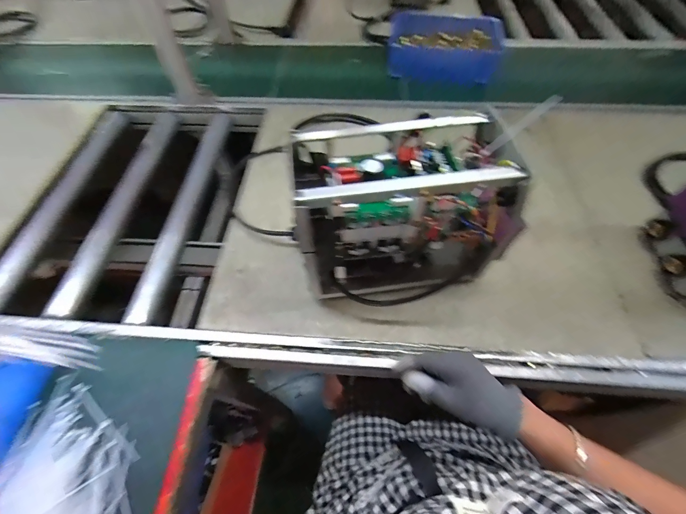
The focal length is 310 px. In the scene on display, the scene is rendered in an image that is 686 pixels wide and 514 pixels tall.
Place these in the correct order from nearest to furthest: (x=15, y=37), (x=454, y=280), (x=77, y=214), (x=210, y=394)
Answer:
(x=210, y=394)
(x=454, y=280)
(x=77, y=214)
(x=15, y=37)

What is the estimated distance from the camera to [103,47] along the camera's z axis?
38.30 inches

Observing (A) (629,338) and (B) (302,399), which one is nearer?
(A) (629,338)

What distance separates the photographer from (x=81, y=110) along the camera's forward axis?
34.63 inches

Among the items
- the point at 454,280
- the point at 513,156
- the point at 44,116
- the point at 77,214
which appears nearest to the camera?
the point at 513,156

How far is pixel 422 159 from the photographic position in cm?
40.6

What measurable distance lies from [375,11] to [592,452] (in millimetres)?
1313

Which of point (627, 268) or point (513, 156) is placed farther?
point (627, 268)

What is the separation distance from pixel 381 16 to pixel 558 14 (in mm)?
686

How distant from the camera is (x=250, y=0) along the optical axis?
1112 millimetres

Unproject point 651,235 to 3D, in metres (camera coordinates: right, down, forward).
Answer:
(0.559, -0.039, 0.555)

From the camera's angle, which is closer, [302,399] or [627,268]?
[627,268]

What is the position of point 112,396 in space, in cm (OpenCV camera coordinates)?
(-32.7, 19.7, 43.4)

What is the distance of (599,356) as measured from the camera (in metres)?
0.468

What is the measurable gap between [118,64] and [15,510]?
117.7 centimetres

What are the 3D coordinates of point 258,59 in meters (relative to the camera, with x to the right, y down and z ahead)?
(-0.276, -0.650, 1.007)

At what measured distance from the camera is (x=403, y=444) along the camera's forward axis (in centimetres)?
46.9

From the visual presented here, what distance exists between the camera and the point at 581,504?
24.3cm

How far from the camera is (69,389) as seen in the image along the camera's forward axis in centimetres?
43.7

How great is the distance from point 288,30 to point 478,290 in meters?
1.037

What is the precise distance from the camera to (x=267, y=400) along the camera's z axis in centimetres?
88.7

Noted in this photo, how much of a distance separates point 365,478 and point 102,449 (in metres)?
0.369

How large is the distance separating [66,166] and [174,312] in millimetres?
437
